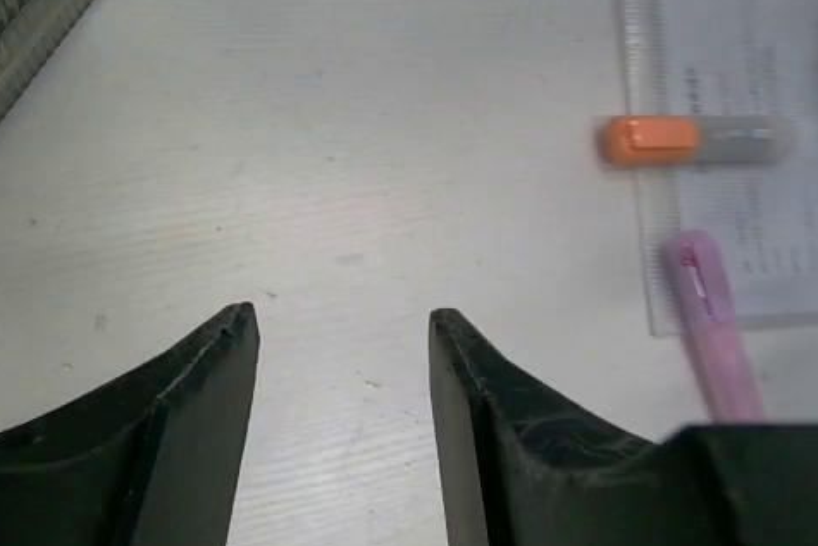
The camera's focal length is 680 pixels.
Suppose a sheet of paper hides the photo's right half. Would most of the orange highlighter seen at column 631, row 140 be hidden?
Yes.
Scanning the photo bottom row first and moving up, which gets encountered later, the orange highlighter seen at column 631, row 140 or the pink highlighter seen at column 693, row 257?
The orange highlighter.
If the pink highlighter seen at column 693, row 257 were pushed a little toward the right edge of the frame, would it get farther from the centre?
Yes.
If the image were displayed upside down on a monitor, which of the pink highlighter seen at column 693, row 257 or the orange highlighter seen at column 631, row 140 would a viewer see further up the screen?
The pink highlighter.
